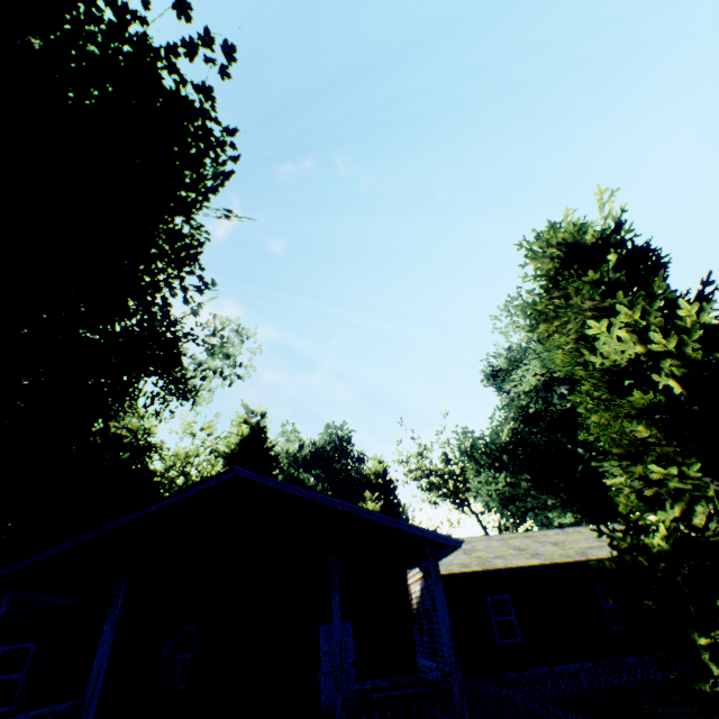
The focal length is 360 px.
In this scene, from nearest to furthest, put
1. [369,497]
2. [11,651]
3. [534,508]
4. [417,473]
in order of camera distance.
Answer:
1. [11,651]
2. [534,508]
3. [369,497]
4. [417,473]

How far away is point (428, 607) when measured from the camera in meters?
16.9

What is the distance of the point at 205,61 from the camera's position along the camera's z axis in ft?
48.0

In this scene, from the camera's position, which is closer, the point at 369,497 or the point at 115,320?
the point at 115,320

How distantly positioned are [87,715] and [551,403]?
101ft

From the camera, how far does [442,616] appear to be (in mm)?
8352

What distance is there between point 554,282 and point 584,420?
4577 millimetres

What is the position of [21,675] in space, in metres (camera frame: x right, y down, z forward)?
(-10.32, 9.67, 10.99)

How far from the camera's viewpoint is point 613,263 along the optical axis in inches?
377

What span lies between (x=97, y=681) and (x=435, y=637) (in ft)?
44.6

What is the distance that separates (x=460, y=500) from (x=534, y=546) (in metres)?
33.2

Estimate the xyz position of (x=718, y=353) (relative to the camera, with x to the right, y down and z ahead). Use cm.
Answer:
(746, -13, 748)

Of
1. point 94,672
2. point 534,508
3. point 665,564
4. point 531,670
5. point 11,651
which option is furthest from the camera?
point 534,508

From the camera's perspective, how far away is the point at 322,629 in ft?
39.6

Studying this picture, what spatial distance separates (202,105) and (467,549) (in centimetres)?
2361

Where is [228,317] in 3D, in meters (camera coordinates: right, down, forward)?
(-9.53, -3.07, 26.17)

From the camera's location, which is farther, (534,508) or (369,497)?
(369,497)

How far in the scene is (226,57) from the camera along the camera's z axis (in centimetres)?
1489

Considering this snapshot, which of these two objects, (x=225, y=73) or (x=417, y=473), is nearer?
(x=225, y=73)

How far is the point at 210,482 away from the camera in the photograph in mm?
9344

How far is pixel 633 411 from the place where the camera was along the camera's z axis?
27.1 feet

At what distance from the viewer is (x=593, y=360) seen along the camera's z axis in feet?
27.7

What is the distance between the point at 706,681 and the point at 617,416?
15.4ft
